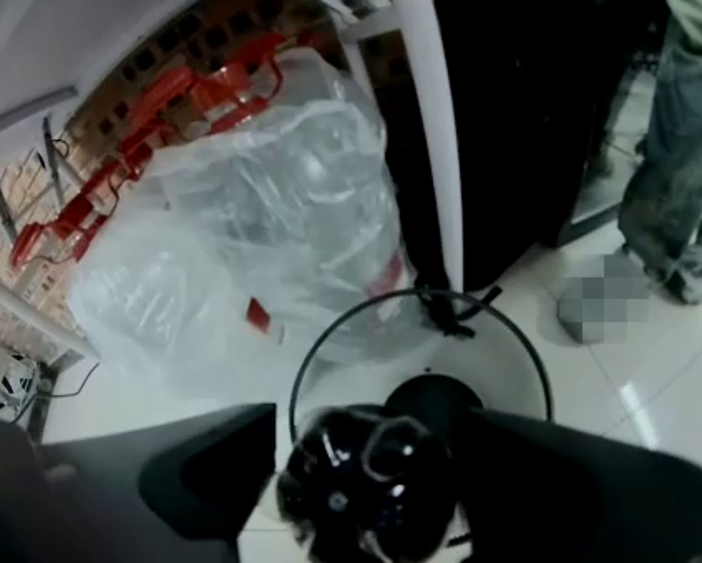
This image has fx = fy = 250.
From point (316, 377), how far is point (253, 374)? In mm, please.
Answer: Roughly 150 mm.
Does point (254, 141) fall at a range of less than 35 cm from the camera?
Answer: Yes.
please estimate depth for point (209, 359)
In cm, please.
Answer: Roughly 30.1 cm.
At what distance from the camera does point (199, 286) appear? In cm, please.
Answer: Roughly 28.4 cm.
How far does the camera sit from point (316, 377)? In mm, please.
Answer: Roughly 485 mm.
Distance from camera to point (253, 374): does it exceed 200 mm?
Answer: Yes.
